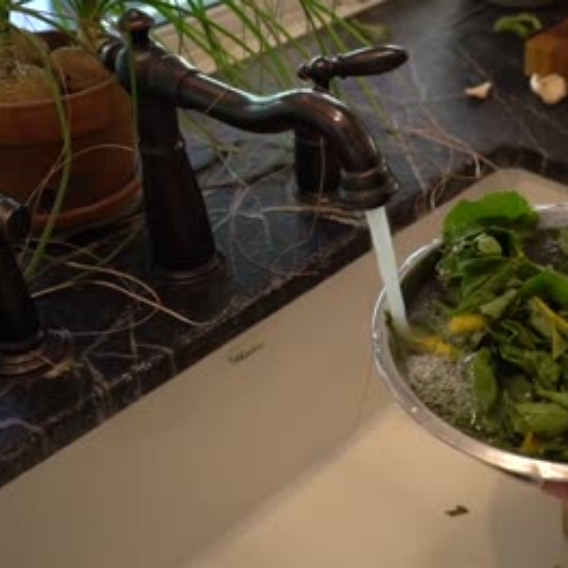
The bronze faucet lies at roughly 1.21 m from the camera.
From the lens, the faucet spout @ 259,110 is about 1.20 m away.
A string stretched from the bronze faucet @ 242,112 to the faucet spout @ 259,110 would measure 0.02 m.
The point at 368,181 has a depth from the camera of 1.14 m.
